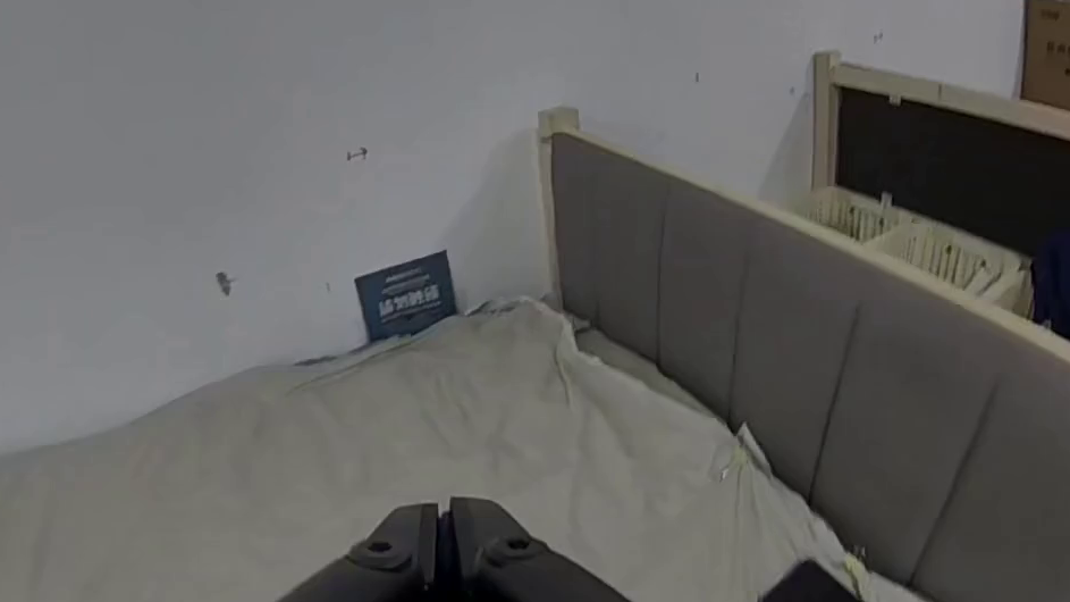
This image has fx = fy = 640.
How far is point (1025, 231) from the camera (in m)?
1.011
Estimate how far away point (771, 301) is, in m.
0.636
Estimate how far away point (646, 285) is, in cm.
88.0
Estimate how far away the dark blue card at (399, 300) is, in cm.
118.5
